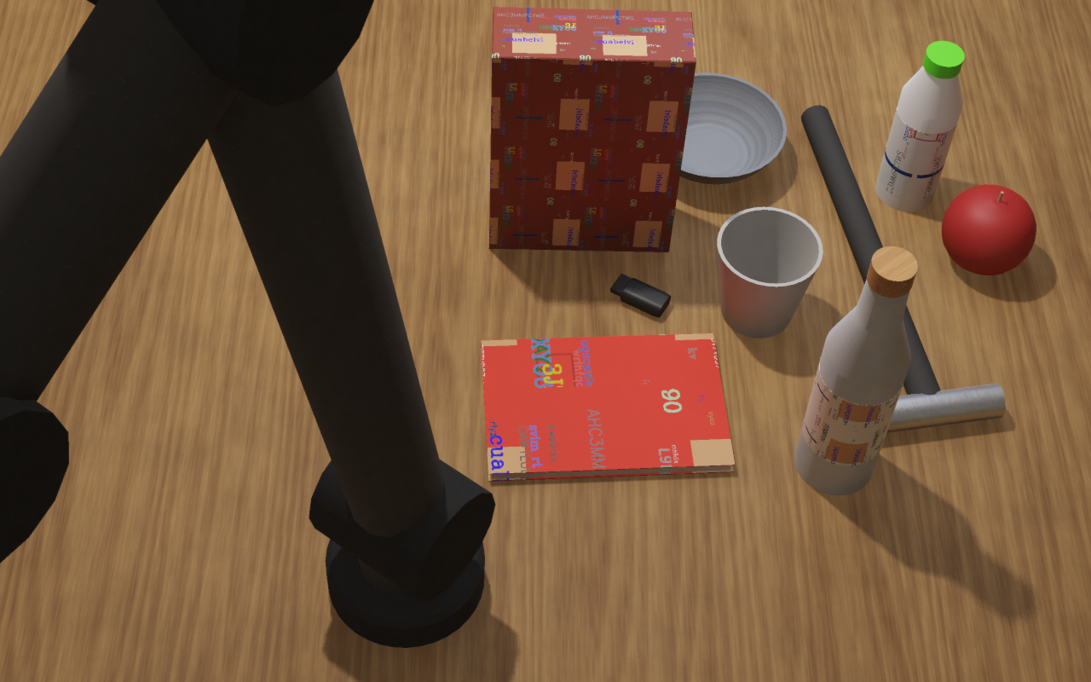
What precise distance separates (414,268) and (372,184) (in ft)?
0.33

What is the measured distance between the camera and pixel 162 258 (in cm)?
137.2

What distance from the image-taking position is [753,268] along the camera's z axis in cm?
136.3

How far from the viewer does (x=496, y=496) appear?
1242 mm

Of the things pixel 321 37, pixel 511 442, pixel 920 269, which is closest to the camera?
pixel 321 37

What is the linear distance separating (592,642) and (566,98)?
0.40 m

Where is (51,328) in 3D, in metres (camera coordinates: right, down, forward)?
(-0.198, -0.005, 0.673)

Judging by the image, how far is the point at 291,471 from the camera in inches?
49.20

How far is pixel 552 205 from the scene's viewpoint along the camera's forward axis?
1.35 metres

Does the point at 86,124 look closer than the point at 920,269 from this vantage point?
Yes

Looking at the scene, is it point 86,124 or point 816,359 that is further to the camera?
point 816,359

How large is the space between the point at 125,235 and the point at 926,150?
2.823 ft

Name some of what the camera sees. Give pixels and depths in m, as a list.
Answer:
- bottle (922,130): 1.360 m
- box (587,127): 1.281 m

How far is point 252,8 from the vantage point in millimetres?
623

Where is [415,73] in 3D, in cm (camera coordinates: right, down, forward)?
(-11.8, -24.2, 151.8)

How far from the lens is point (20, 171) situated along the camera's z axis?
2.153 feet

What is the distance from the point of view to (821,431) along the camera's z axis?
1.21m

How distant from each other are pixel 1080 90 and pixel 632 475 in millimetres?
606
